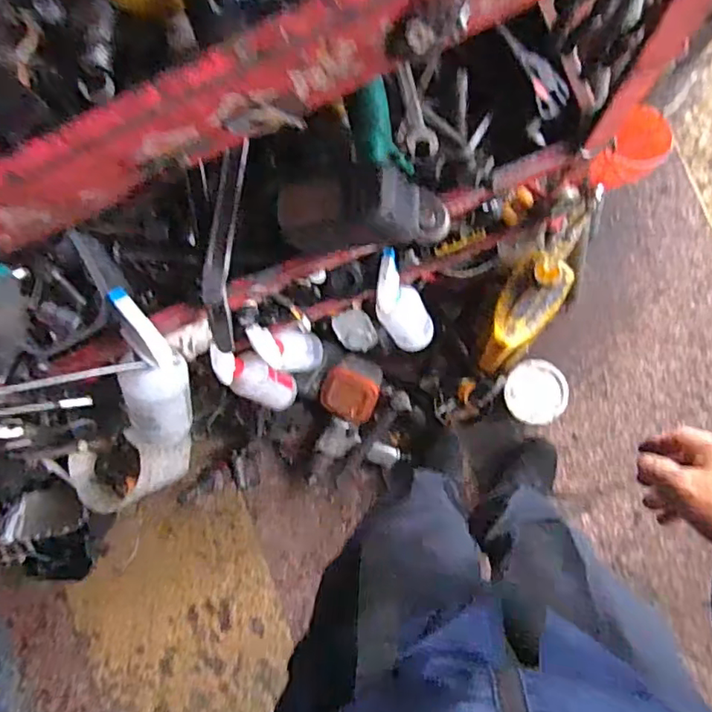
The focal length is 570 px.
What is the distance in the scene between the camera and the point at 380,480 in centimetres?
128.3

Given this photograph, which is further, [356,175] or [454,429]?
[454,429]

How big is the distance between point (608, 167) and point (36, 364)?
622mm

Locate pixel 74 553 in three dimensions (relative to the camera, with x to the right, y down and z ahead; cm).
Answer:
(-63.6, 44.3, 129.4)

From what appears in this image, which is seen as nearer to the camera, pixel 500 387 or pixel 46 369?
pixel 46 369

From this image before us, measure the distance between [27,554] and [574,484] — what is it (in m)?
1.270

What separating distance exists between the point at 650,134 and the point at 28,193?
55.8cm

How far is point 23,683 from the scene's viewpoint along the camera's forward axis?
4.997ft

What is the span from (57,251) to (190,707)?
4.311 ft

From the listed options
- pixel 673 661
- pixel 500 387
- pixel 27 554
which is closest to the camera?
pixel 673 661

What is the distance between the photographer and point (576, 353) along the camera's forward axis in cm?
122.5

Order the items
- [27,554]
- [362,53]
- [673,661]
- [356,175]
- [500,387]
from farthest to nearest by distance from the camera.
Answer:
[27,554] > [500,387] > [673,661] > [356,175] > [362,53]

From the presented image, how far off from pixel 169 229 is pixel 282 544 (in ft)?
3.164

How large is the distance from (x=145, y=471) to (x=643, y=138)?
3.605ft

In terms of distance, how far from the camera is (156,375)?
57.1 centimetres

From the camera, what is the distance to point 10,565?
1.370 m

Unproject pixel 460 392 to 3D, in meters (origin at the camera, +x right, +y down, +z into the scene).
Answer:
(0.219, 0.075, 1.191)

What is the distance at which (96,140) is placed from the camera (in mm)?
218

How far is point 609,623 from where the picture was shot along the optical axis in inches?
21.40

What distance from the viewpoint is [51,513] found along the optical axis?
1367mm

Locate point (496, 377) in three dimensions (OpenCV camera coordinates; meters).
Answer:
(0.284, 0.042, 1.146)

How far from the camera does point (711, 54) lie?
1.164 metres

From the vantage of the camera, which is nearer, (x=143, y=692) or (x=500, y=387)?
(x=500, y=387)
